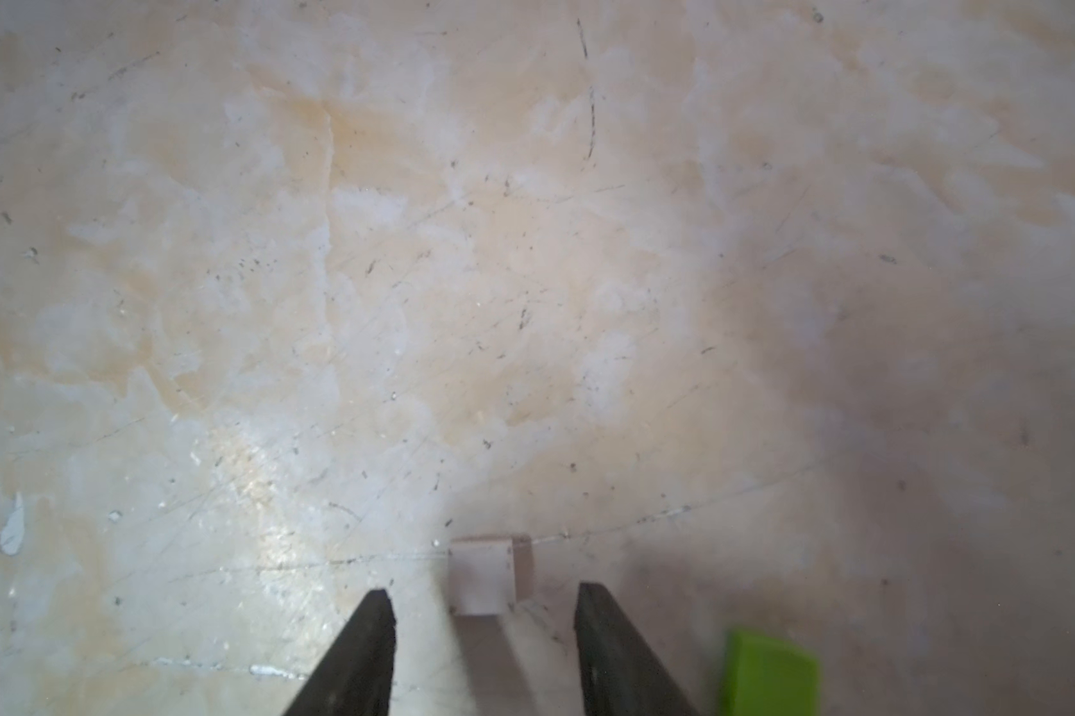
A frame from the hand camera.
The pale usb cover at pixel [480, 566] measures 2.4 centimeters across.
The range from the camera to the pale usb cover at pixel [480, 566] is 11.6 centimeters.
